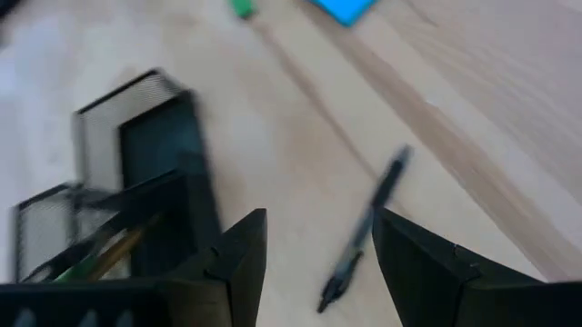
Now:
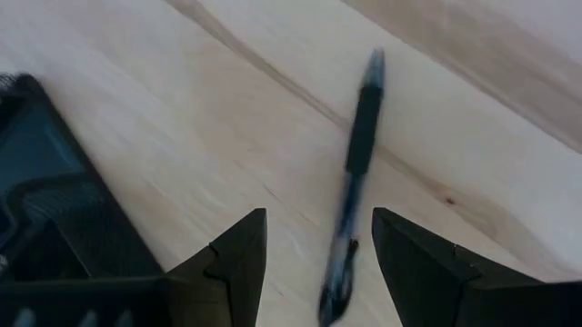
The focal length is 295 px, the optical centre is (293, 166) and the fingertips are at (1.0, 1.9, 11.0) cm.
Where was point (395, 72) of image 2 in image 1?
[416, 161]
